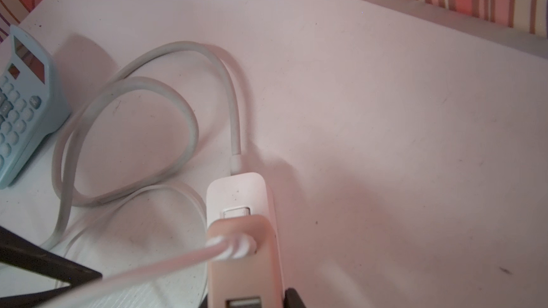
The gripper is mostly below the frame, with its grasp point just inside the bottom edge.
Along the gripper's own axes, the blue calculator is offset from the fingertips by 0.246 metres to the left, 0.049 metres up and 0.167 metres forward.
